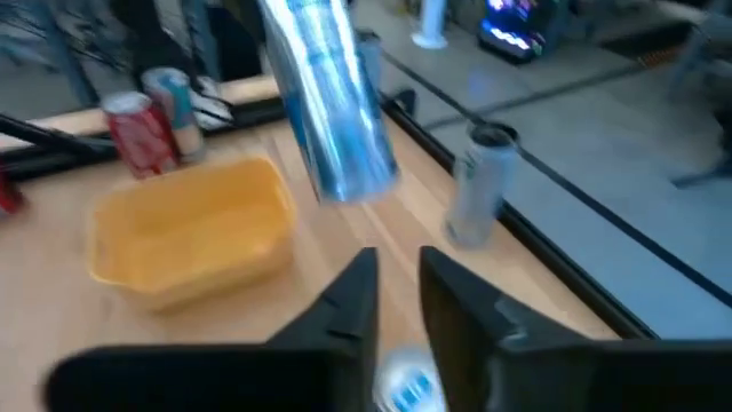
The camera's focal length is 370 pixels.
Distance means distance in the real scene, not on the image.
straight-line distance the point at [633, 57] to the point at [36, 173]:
4.0 m
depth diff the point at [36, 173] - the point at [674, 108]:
-2.0 m
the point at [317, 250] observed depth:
0.5 m
